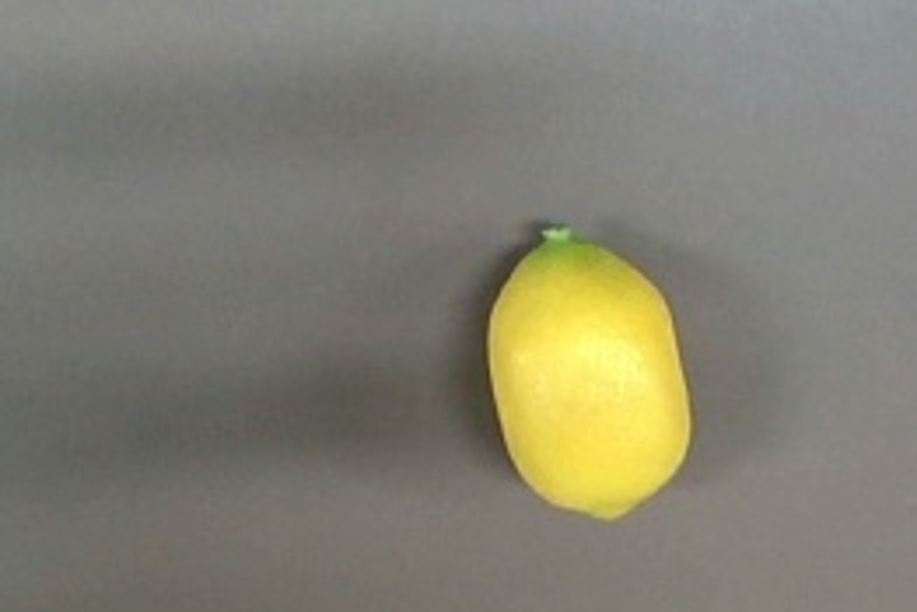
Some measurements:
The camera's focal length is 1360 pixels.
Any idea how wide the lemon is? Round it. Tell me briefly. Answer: Best guess: 6 centimetres.
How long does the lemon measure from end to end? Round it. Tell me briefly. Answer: That's around 9 centimetres.
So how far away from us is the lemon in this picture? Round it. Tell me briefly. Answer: Around 41 centimetres.
